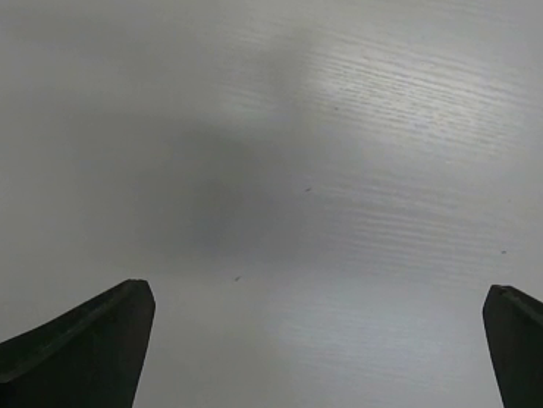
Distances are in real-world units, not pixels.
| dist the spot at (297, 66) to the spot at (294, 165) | 0.05 meters. |
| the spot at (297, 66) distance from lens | 0.32 meters. |
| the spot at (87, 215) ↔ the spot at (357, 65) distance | 0.17 meters. |
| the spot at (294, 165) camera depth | 0.33 meters. |
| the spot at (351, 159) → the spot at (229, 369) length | 0.15 meters. |
